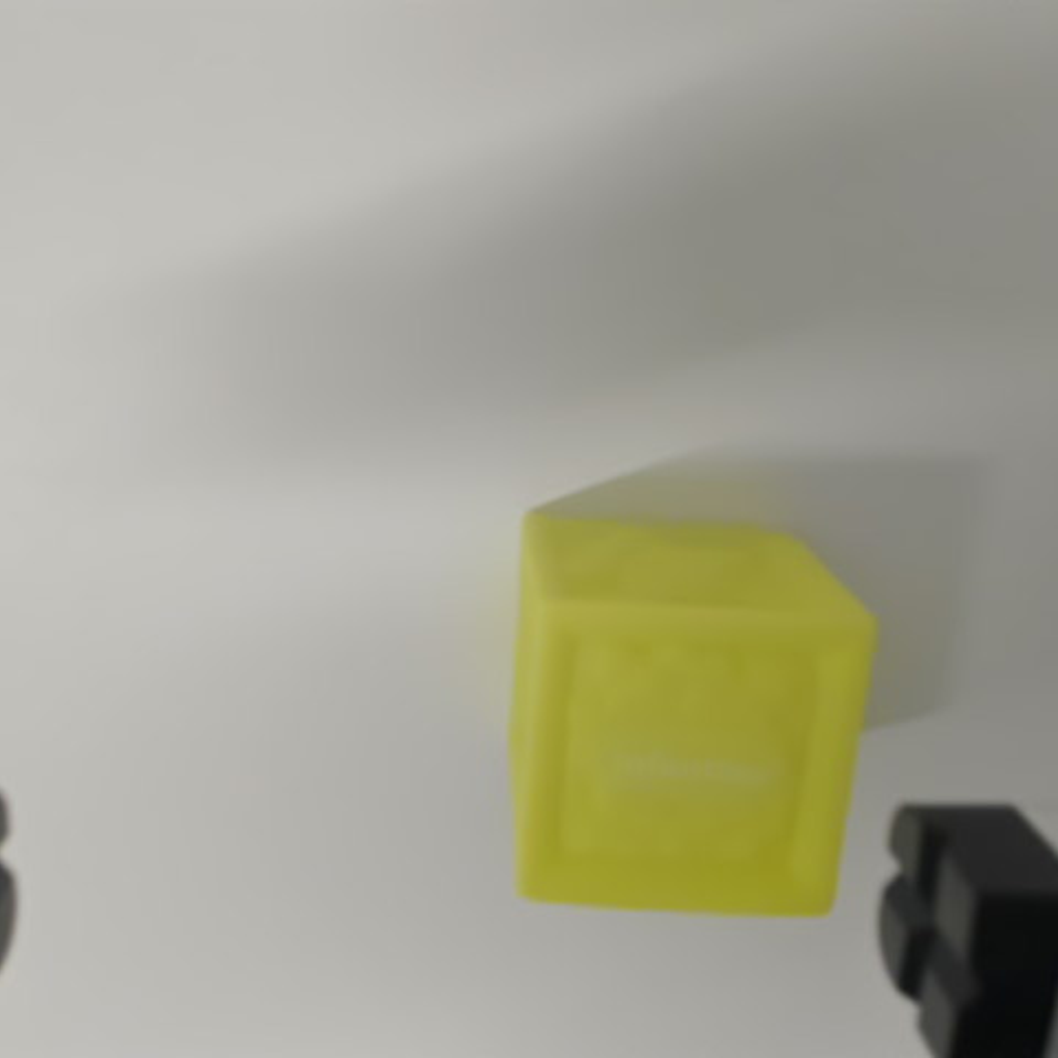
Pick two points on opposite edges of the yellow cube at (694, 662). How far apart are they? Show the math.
Real size ~ 7.3 cm
Endpoints: (676, 909), (704, 526)
Size in pixels = sqrt((704 - 676)**2 + (909 - 526)**2) = 384 px
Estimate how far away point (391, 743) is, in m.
0.242
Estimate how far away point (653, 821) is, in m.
0.186
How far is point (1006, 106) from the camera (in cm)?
20.5
